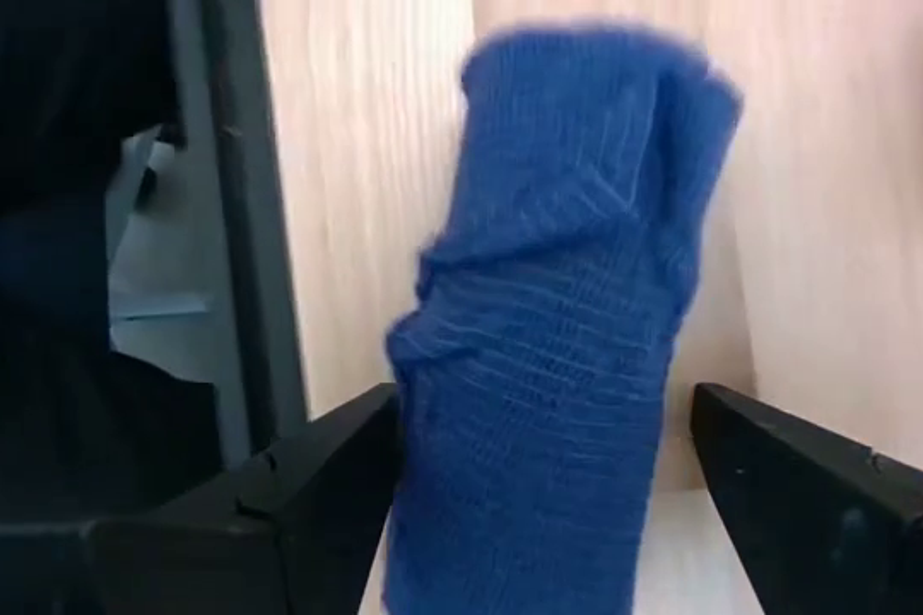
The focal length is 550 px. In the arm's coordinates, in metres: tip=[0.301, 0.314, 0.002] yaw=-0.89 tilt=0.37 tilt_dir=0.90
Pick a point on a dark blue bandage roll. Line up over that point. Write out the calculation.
Dark blue bandage roll: at (558, 323)
Spot straight below the gripper: (545, 405)
Offset right in the picture ≈ 0.002 m
Offset up in the picture ≈ 0.018 m
Picture right, in the arm's axes = (cos(yaw), sin(yaw)) = (cos(-0.89), sin(-0.89)) = (0.629, -0.777)
Picture up, in the arm's axes = (-sin(yaw), cos(yaw)) = (0.777, 0.629)
Move = offset right * picture right + offset up * picture up = 0.002 * (0.629, -0.777) + 0.018 * (0.777, 0.629) = (0.015, 0.010) m
New position = tip + move = (0.301, 0.314) + (0.015, 0.010) = (0.316, 0.324) m
Length of the move = sqrt(0.015^2 + 0.010^2) = 0.018 m
Lined up before moving (within 0.02 m)? 0.018 < 0.02, so yes
